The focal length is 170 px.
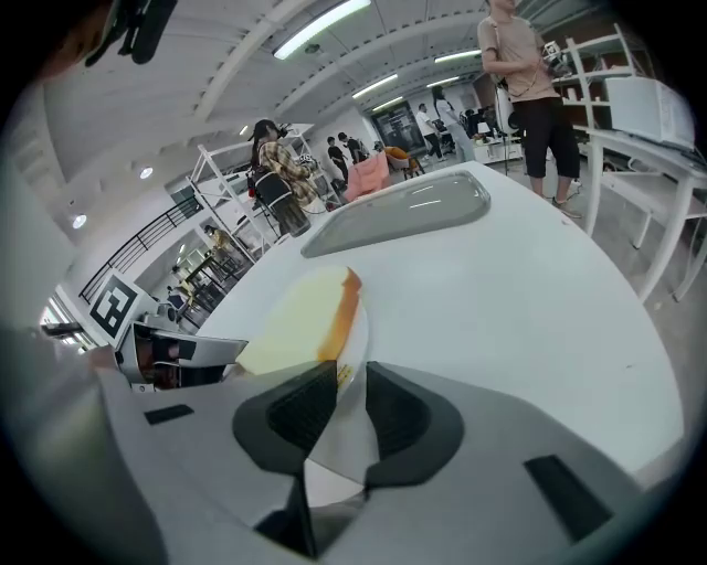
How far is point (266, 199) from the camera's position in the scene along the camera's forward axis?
480 millimetres

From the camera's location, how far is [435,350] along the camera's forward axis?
100mm

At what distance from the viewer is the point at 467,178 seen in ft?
0.89

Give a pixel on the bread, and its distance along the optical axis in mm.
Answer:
(295,321), 135 mm

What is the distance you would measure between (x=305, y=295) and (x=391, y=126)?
783.5 cm

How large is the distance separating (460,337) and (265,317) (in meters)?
0.26

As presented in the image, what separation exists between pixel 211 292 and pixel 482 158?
604.1 centimetres

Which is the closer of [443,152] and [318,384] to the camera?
[318,384]

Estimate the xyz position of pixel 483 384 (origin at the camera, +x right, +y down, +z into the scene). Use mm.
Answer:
(74, 60, 71)

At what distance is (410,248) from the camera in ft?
0.64

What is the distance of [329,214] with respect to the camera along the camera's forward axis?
58.5 cm

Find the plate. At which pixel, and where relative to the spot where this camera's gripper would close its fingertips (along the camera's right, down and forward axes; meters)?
(357, 344), offset (0.011, -0.002, 0.017)

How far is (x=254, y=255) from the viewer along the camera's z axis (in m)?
2.18

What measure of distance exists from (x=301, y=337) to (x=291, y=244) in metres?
0.47

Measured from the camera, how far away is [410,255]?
0.19 m

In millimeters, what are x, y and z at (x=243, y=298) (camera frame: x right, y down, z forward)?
(-281, 50, 384)

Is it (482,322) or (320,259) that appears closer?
(482,322)

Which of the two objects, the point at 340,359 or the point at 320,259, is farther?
the point at 320,259

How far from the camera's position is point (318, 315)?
130 mm
